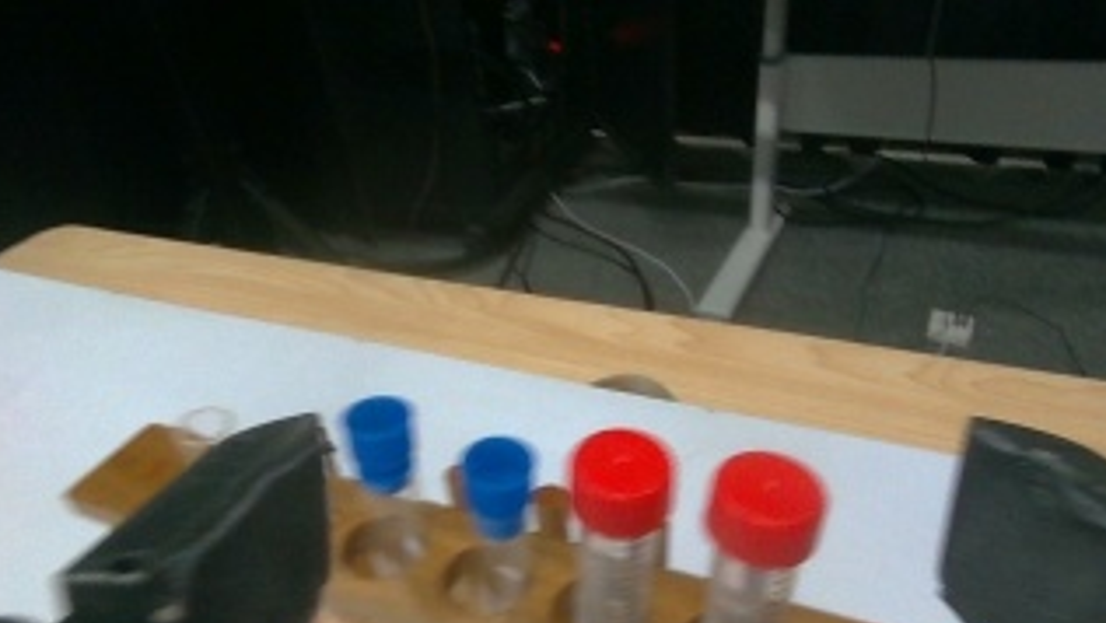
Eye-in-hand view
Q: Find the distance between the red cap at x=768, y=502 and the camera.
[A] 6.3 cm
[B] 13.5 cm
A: B
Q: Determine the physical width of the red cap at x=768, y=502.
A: 1.9 cm
